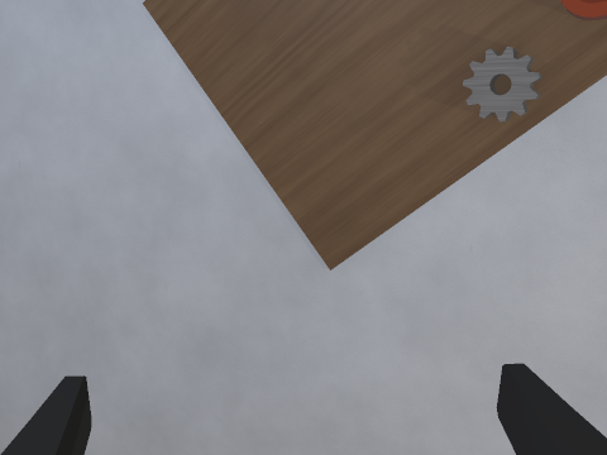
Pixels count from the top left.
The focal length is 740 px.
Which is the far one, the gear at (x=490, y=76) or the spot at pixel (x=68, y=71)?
spot at pixel (x=68, y=71)
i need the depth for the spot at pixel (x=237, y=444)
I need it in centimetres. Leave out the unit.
51.7
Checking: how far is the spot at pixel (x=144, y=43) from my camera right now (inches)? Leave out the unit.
19.3
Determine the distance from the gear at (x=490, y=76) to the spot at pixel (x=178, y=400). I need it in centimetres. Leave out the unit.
31.1
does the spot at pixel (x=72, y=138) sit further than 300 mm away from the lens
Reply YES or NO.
YES.
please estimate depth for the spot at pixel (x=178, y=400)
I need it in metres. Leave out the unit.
0.530
